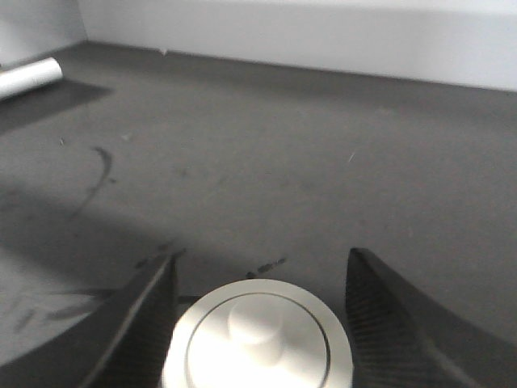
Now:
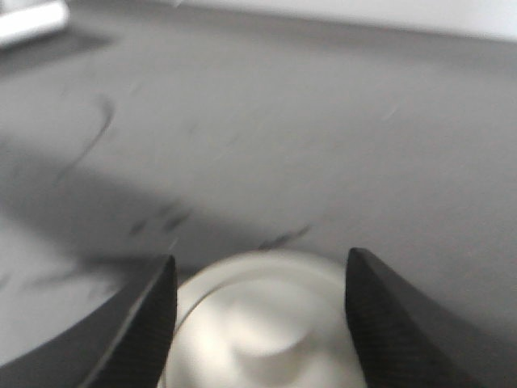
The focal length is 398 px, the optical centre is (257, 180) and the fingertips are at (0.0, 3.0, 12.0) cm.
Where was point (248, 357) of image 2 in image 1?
[243, 346]
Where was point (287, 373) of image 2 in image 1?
[274, 356]
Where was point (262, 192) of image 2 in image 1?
[247, 228]
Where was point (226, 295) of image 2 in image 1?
[222, 311]
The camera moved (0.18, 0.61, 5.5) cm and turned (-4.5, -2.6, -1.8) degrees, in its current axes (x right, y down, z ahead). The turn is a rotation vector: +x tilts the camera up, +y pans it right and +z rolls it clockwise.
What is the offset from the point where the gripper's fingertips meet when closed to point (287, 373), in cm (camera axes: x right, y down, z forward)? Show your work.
Match in image 1: (274, 356)
Lens distortion: small
Without the rotation = (274, 356) rotated by (4.5, 2.6, 1.8) degrees = (286, 321)
Parallax in y = 321 − 373 = -52 px
Pixels from centre = 321 − 180 = 141 px
Depth = (focal length × move down − pixels from centre × move ahead) ÷ parallax = (398 × 0.61 − 141 × 5.5) ÷ (-52) = (242.78 − 775.5) ÷ (-52) = -532.72 ÷ (-52) = 10.2 cm
Right of the camera = (x − centre x) × depth ÷ focal length = (287 − 257) × 10.2 ÷ 398 = 0.8 cm
Down from the camera = (y − centre y) × depth ÷ focal length = (373 − 180) × 10.2 ÷ 398 = 4.9 cm
From the fingertips = (right, down, depth) − fingertips = (0.8, 4.9, 10.2) − (0.0, 3.0, 12.0) = (0.8, 1.9, -1.8) cm
Would closing now pinch that exact spot? maybe
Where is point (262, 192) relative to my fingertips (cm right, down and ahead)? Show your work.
Match in image 1: (247, 228)
Lens distortion: small
Without the rotation = (247, 228) rotated by (4.5, 2.6, 1.8) degrees = (264, 196)
Parallax in y = 196 − 192 = 4 px, too small to triangulate
Depth ≈ 31.3 cm
Right of the camera = (x − centre x) × depth ÷ focal length = (262 − 257) × 31.3 ÷ 398 = 0.4 cm
Down from the camera = (y − centre y) × depth ÷ focal length = (192 − 180) × 31.3 ÷ 398 = 0.9 cm
From the fingertips = (right, down, depth) − fingertips = (0.4, 0.9, 31.3) − (0.0, 3.0, 12.0) = (0.4, -2.1, 19.3) cm
Would closing now pinch that exact spot? no
